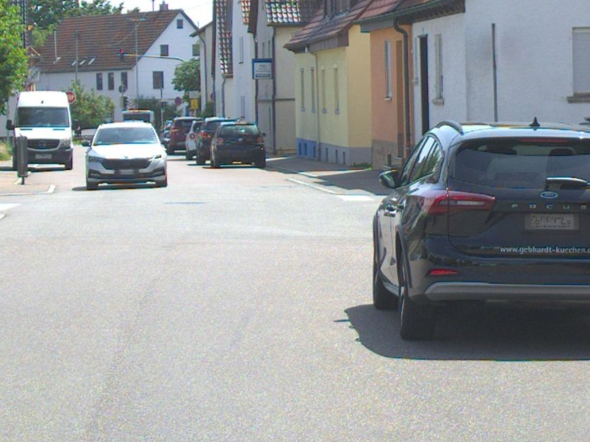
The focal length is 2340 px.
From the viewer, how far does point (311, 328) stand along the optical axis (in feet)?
56.4

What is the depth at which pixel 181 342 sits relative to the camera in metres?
16.3

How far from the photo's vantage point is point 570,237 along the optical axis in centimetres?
1539

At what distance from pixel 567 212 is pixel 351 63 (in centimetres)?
5630

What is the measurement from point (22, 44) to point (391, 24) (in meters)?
20.2

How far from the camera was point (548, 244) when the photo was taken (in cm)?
1531

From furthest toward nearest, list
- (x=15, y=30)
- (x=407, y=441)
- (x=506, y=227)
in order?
(x=15, y=30)
(x=506, y=227)
(x=407, y=441)

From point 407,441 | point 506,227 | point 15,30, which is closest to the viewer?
point 407,441

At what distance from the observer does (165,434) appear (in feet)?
37.5

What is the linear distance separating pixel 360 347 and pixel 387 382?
207 cm

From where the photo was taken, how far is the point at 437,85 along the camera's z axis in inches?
2112

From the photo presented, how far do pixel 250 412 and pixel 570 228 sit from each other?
3.80 metres

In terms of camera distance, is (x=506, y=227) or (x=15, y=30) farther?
(x=15, y=30)

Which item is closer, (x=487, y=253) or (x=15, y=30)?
(x=487, y=253)

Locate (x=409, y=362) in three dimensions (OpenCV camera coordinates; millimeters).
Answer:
(729, 893, 14884)

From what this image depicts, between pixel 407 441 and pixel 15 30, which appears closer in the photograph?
pixel 407 441

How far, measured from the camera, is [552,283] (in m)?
15.2

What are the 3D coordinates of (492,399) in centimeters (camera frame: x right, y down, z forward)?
(109, 98, 1296)

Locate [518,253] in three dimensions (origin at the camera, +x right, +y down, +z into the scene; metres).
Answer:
(1.45, 0.21, 15.23)

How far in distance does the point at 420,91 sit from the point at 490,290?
4117 cm

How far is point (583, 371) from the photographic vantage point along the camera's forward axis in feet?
47.6

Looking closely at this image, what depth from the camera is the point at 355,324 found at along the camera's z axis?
17627 millimetres

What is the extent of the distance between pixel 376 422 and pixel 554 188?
150 inches
